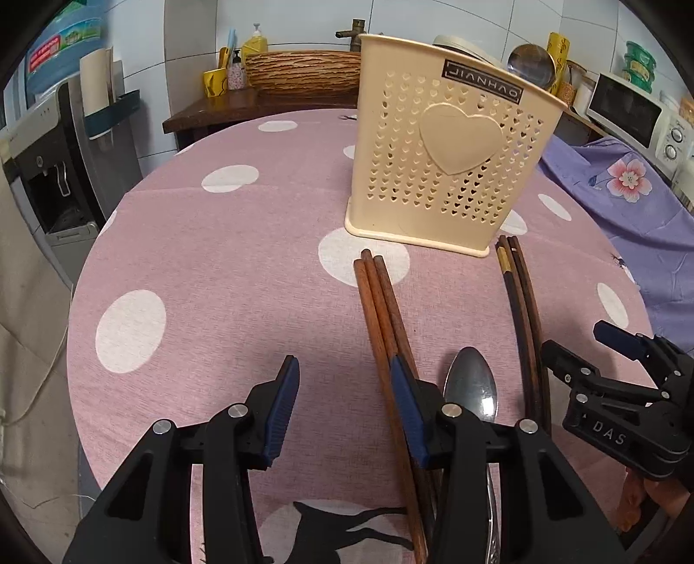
**Give the depth of the surface at (176, 194) relative to the camera. (Unit: cm)**
roughly 24.4 cm

**Does the camera see the surface at (340, 117) from a shorter distance than the surface at (542, 333)? (Y/N)**
N

**The surface at (386, 103) to the surface at (201, 406), how far (cm)?**
roughly 20.5 cm

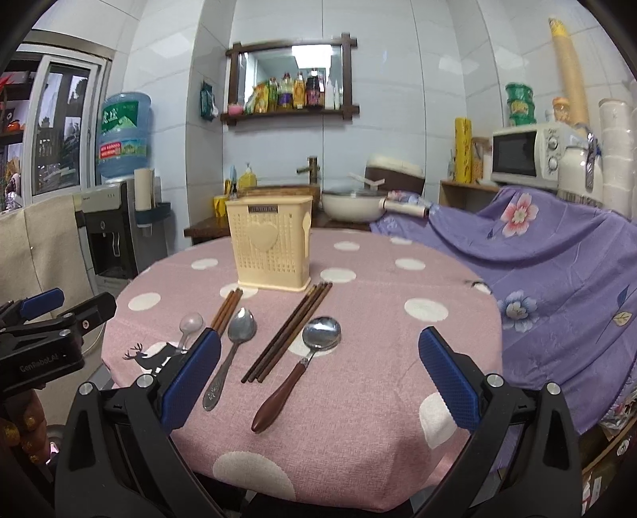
**Give the depth of the surface at (269, 432) relative to the camera. (Unit: cm)**
roughly 16.5 cm

**Does the camera see the surface at (155, 134) from a shorter distance than the surface at (287, 434)? (Y/N)**
N

**The surface at (223, 336) to the surface at (155, 134), how far (cm)?**
roughly 112.7 cm

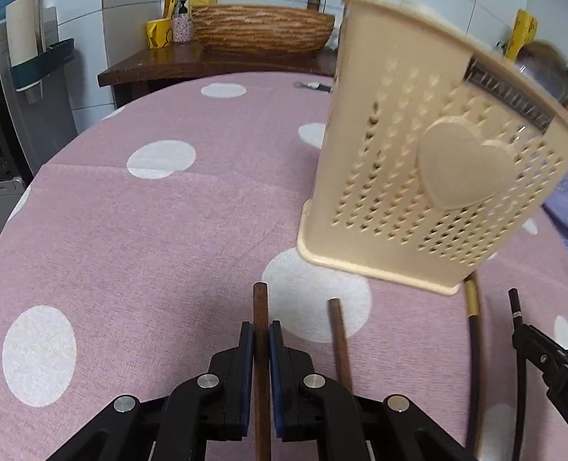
**Give the depth of the surface at (380, 266) relative to the camera. (Unit: cm)**
roughly 17.4 cm

**Does the camera see the surface at (483, 340) from a shorter distance than the surface at (250, 370)? (Y/N)**
N

**The surface at (289, 293) to the surface at (483, 340), how far (cm)?**
roughly 15.3 cm

